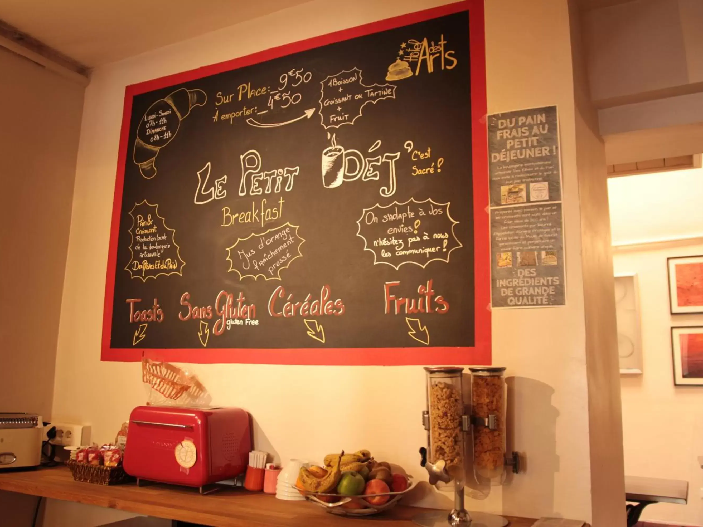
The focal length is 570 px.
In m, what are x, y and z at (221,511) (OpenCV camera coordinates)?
(-0.43, 0.82, 1.87)

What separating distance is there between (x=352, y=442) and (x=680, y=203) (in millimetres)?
4591

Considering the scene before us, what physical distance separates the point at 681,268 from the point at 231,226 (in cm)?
448

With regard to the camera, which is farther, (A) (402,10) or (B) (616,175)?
(B) (616,175)

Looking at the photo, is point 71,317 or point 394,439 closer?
point 394,439

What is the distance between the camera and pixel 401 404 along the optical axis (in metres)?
2.08

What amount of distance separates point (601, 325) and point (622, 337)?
3764 millimetres

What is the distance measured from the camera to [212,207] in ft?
8.74

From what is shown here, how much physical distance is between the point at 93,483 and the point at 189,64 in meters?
2.02

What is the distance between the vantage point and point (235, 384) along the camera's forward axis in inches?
96.4

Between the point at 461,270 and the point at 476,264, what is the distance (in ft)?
0.19

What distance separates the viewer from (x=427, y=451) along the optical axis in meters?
1.84

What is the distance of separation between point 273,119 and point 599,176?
1.44 metres

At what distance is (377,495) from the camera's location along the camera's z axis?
1.74m

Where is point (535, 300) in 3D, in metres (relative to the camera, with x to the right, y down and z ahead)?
(0.62, 0.13, 1.93)

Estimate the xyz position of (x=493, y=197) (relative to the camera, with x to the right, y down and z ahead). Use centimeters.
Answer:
(51, -24, 204)

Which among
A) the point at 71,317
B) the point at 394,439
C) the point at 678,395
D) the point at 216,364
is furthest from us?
the point at 678,395

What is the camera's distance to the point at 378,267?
221cm

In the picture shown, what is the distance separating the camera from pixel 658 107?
2297 mm

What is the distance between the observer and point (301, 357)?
2307 mm

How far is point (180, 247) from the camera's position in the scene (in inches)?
107

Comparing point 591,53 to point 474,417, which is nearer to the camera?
point 474,417

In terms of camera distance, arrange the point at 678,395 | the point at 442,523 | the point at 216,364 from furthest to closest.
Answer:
the point at 678,395
the point at 216,364
the point at 442,523
